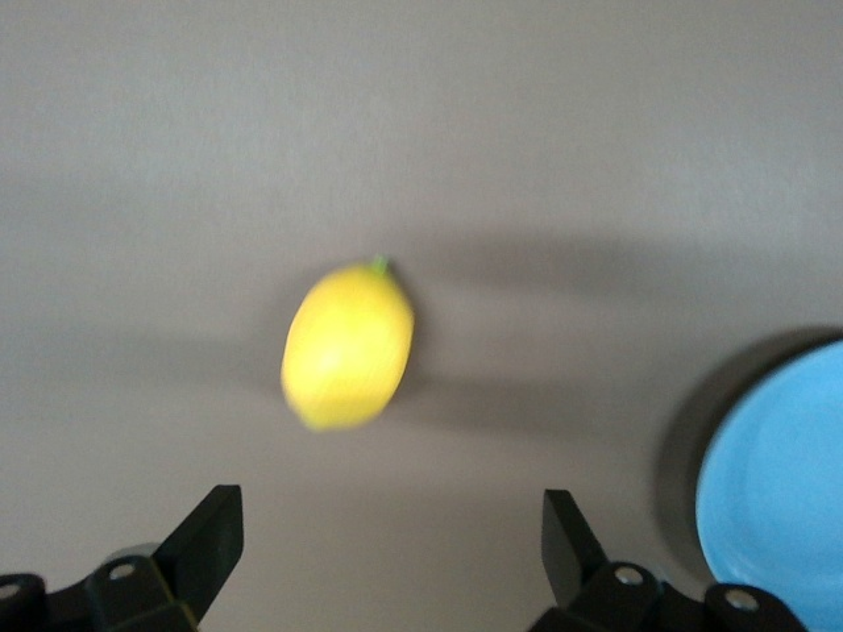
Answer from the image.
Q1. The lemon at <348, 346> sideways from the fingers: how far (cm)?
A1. It comes to 2.6 centimetres left.

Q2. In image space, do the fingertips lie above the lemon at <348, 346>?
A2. No.

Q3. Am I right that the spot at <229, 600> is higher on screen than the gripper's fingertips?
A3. No.

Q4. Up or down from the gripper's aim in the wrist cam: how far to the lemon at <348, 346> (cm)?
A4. 4.4 centimetres up.

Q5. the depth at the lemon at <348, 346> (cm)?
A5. Close to 24.0 centimetres.

